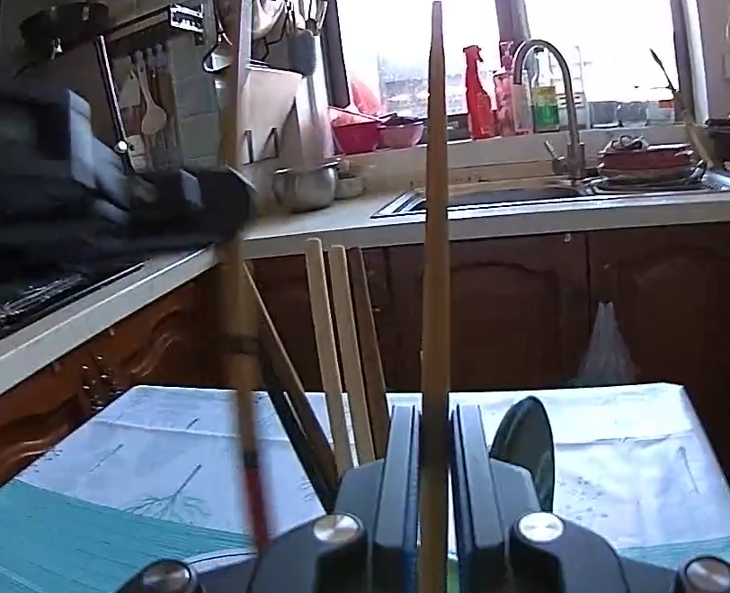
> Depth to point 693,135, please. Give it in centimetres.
Point 693,135 sits about 116.8 centimetres away.
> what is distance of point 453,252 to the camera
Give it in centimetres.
That's 93.9 centimetres.
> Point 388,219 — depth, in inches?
It's 39.8 inches away.
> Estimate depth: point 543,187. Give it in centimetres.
I'd say 118.8 centimetres.
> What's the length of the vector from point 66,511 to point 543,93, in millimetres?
That's roughly 1372 millimetres.
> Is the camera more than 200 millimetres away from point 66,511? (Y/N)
Y
